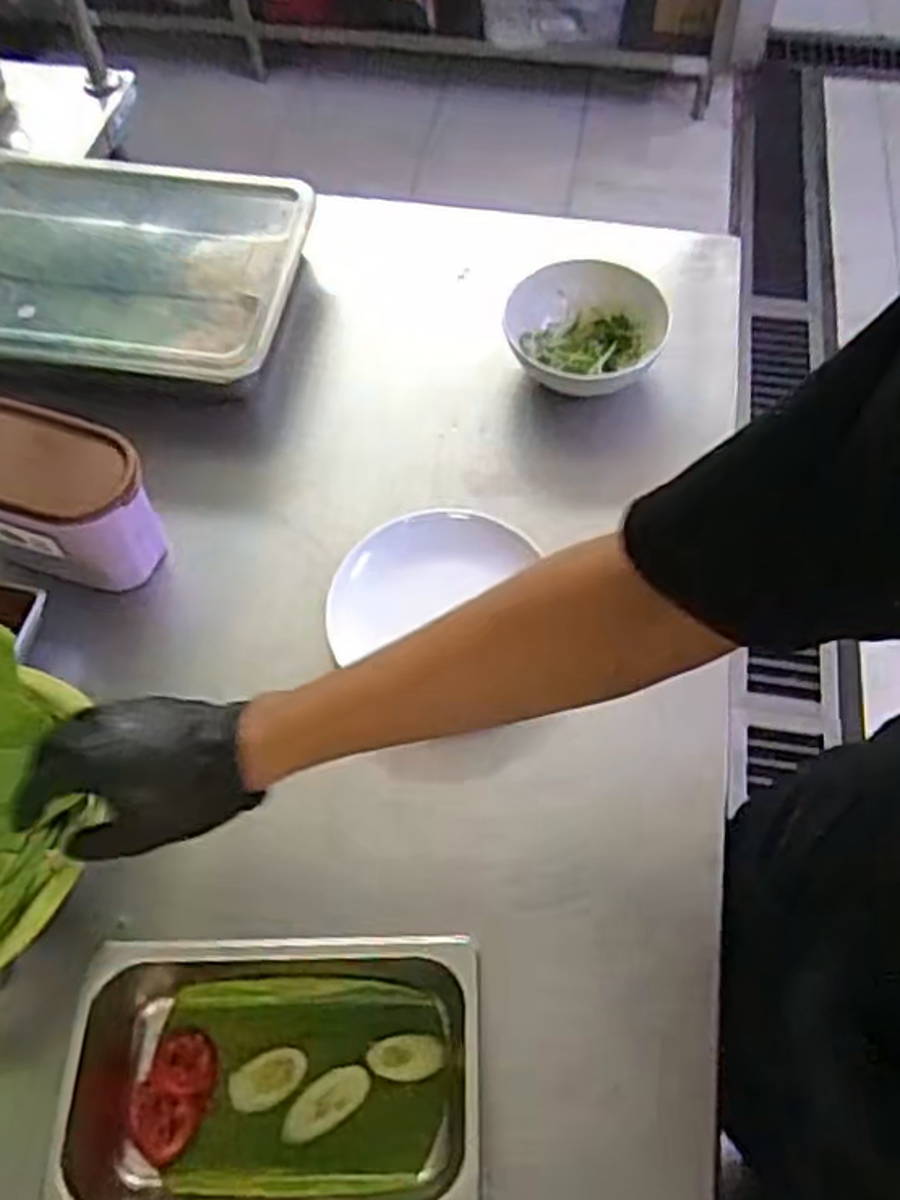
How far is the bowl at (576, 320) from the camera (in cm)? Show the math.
Endpoints: (502, 326), (669, 326)
Physical size ≈ 16.9 cm
Size in pixels = 669 - 502 = 167 px
Focal length ≈ 970 px
Depth = focal length * physical size / size in pixels = 970 * 16.9 / 167 = 98.2 cm
